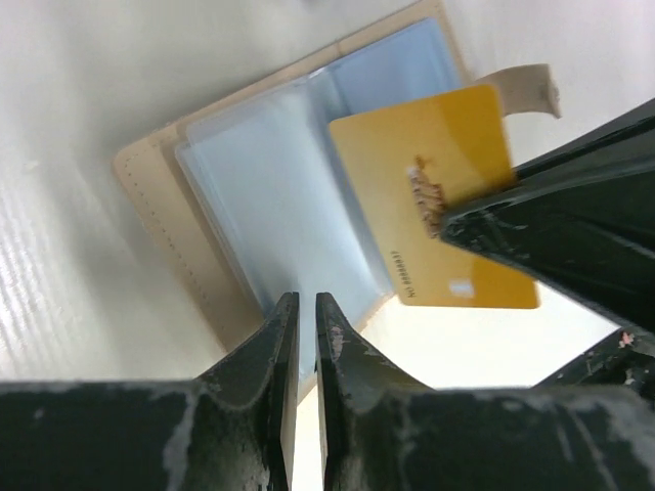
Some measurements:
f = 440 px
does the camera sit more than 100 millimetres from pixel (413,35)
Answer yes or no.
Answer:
yes
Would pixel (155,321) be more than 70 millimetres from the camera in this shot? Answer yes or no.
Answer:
yes
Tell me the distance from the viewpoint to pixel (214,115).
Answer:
around 149 millimetres
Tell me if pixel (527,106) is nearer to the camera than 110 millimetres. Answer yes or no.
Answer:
no
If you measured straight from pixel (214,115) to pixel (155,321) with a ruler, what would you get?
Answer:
around 73 millimetres
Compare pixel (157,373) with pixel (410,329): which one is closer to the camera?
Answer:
pixel (157,373)
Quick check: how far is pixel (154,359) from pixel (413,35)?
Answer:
around 162 millimetres
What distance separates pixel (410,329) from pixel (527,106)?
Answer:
around 106 millimetres
